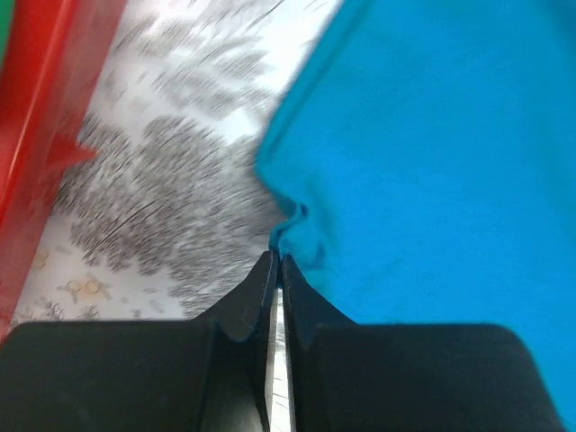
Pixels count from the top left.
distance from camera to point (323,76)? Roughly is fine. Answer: 16 cm
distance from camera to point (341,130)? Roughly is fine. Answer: 17 cm
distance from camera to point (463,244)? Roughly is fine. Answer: 19 cm
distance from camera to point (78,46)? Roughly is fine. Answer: 9 cm
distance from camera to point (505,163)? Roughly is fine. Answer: 18 cm
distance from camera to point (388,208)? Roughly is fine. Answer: 18 cm
